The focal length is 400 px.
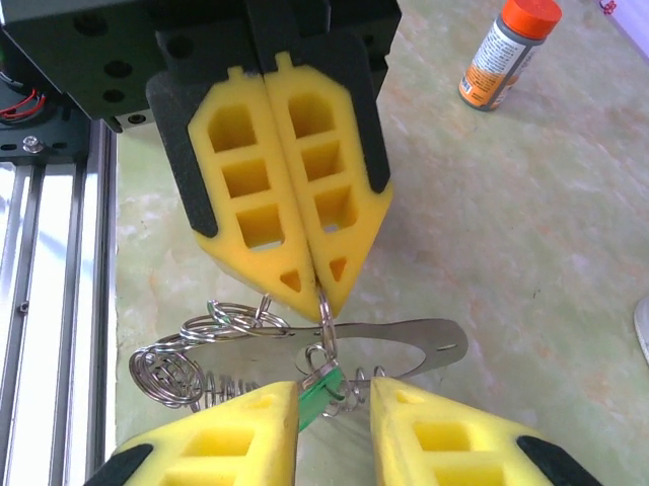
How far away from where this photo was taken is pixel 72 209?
0.301 metres

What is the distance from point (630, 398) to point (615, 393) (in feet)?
0.042

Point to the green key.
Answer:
(327, 390)

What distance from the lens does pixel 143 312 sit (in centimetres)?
27.2

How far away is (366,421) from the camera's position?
0.870ft

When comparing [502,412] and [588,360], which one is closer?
[502,412]

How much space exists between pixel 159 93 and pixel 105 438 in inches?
9.07

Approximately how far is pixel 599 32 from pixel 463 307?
1.799 ft

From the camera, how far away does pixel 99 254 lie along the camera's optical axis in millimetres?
289

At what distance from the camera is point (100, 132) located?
1.116 feet

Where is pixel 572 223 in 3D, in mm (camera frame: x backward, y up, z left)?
(-389, 20, -243)

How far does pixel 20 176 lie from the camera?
304 millimetres

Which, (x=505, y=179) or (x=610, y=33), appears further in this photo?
(x=610, y=33)

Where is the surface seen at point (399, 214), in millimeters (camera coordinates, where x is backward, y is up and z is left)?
(-355, 27, -64)

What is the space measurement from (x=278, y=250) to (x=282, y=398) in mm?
35

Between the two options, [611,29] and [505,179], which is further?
[611,29]

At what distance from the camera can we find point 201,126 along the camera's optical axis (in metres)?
0.091

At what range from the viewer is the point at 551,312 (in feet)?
1.095
